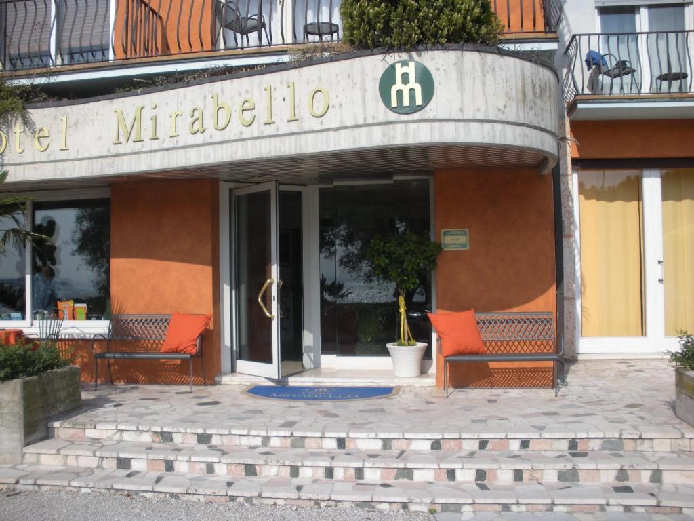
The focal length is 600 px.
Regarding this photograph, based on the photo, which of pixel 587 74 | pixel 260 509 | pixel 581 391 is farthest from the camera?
pixel 587 74

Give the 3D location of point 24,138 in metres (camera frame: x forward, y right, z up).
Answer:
(7.33, -3.94, 1.49)

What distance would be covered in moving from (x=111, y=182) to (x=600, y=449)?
6.39 meters

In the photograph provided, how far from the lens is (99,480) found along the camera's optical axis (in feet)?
16.1

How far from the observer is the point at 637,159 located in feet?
28.1

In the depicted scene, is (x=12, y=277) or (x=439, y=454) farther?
(x=12, y=277)

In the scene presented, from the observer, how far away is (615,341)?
8.61m

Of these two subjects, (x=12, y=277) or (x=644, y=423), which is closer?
(x=644, y=423)

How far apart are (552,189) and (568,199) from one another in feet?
6.01

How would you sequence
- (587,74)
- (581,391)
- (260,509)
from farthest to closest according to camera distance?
(587,74) > (581,391) > (260,509)

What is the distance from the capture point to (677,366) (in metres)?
5.60

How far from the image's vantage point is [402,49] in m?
5.69

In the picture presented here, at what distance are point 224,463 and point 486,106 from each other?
12.9 feet

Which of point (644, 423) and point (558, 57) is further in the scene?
point (558, 57)

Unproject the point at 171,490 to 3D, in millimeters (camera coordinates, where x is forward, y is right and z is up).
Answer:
(4668, -1368, -1790)

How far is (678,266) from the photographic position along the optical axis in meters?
8.66

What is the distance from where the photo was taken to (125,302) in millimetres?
7922

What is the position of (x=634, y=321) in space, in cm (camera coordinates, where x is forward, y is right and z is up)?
(867, 416, -89)

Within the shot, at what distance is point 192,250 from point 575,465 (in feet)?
16.7

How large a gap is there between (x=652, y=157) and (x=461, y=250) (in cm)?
357

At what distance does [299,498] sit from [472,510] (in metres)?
1.26

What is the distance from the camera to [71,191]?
8.62 m

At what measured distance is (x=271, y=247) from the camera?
24.5 feet
